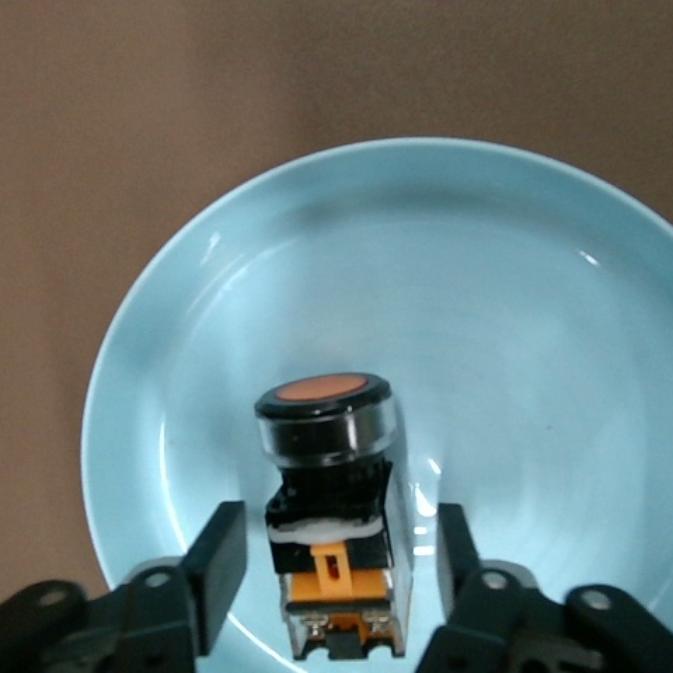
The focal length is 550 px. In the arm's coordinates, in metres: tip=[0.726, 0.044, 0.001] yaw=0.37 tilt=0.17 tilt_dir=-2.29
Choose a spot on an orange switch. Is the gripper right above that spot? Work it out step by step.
Orange switch: pixel (328, 526)
Spot straight below the gripper: (339, 547)
Offset right in the picture ≈ 0.006 m (as if seen from straight overhead; perspective puts the point's pixel left of the landing spot)
Offset up in the picture ≈ 0.026 m
Picture right, in the arm's axes = (cos(yaw), sin(yaw)) = (cos(0.37), sin(0.37)) = (0.932, 0.362)
Picture up, in the arm's axes = (-sin(yaw), cos(yaw)) = (-0.362, 0.932)
Move = offset right × picture right + offset up × picture up = 0.006 × (0.932, 0.362) + 0.026 × (-0.362, 0.932) = (-0.004, 0.026) m
Target = tip + move = (0.726, 0.044) + (-0.004, 0.026) = (0.722, 0.070) m
Length of the move = √((-0.004)² + 0.026²) = 0.026 m
Lined up (within 0.02 m)? 0.026 ≥ 0.02, so no
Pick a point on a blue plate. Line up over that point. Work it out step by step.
Blue plate: pixel (593, 351)
Spot straight below the gripper: (339, 547)
Offset right in the picture ≈ 0.070 m
Offset up in the picture ≈ 0.062 m
Picture right, in the arm's axes = (cos(yaw), sin(yaw)) = (cos(0.37), sin(0.37)) = (0.932, 0.362)
Picture up, in the arm's axes = (-sin(yaw), cos(yaw)) = (-0.362, 0.932)
Move = offset right × picture right + offset up × picture up = 0.070 × (0.932, 0.362) + 0.062 × (-0.362, 0.932) = (0.043, 0.083) m
Target = tip + move = (0.726, 0.044) + (0.043, 0.083) = (0.769, 0.127) m
Length of the move = √(0.043² + 0.083²) = 0.093 m
Lined up already (within 0.02 m)? 0.093 ≥ 0.02, so no
